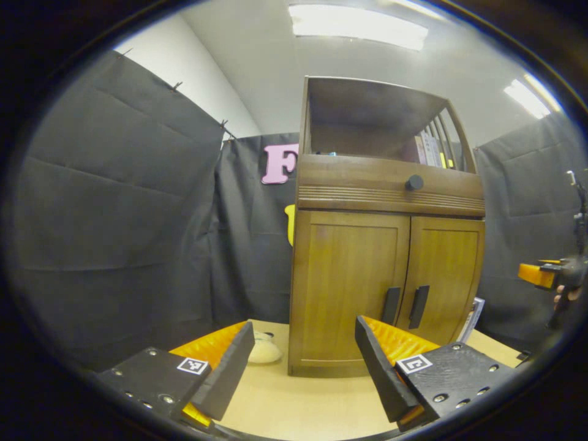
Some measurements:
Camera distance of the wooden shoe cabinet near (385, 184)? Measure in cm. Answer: 42.9 cm from the camera.
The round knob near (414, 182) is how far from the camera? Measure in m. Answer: 0.402 m or so.
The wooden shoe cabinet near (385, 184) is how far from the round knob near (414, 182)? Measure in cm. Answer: Roughly 7.6 cm.
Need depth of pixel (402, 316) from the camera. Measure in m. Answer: Roughly 0.395 m from the viewpoint.
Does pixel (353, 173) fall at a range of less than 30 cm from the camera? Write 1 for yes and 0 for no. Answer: 0
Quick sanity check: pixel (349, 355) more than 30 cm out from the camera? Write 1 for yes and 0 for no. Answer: 1
